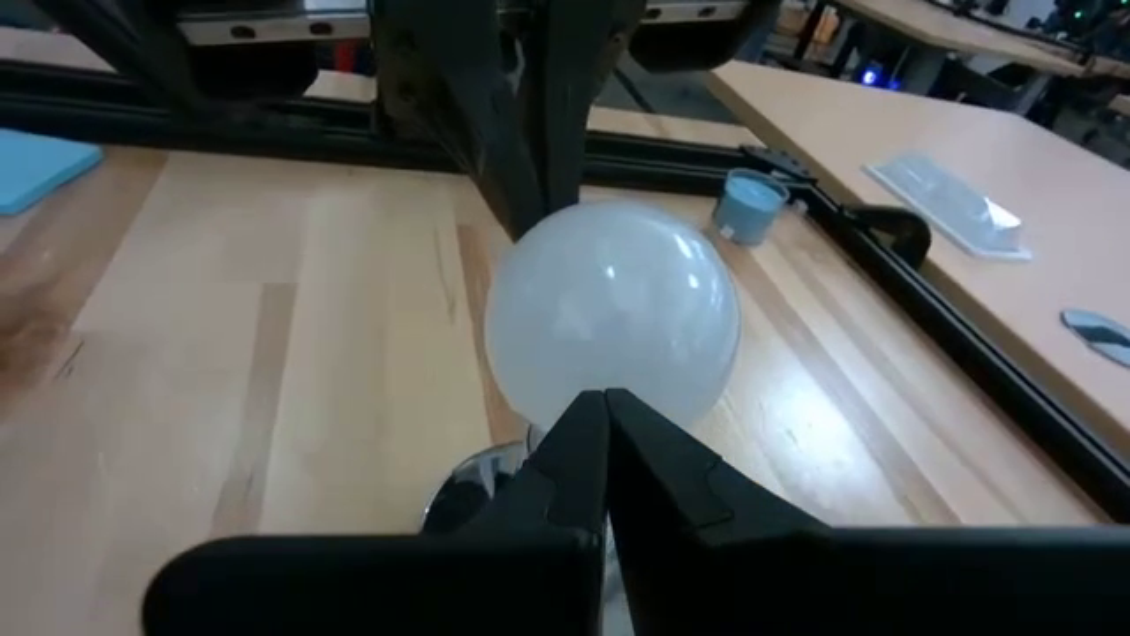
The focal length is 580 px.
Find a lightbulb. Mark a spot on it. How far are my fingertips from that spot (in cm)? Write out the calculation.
Where the fingertips would meet: pixel (618, 411), depth ≈ 10.9 cm
Lightbulb: pixel (613, 317), depth ≈ 12.8 cm
Forward = object depth − fingertip depth = 12.8 − 10.9 = 1.9 cm
Right of the fingertips ≈ 0.1 cm
Down from the fingertips ≈ -1.8 cm
Total distance = √(forward² + right² + down²) = √(1.9² + 0.1² + (-1.8)²) = 2.6 cm
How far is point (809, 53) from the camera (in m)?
4.100
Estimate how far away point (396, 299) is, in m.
0.321
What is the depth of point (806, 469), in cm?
29.1
